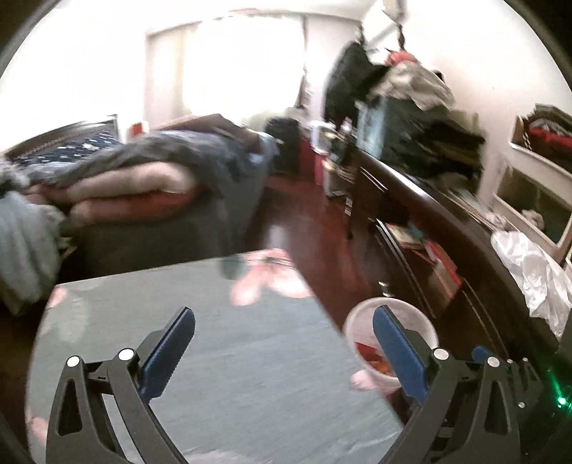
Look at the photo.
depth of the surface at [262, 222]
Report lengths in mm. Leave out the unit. 1680
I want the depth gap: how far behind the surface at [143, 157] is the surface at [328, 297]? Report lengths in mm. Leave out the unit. 586
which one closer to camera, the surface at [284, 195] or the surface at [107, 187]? surface at [107, 187]
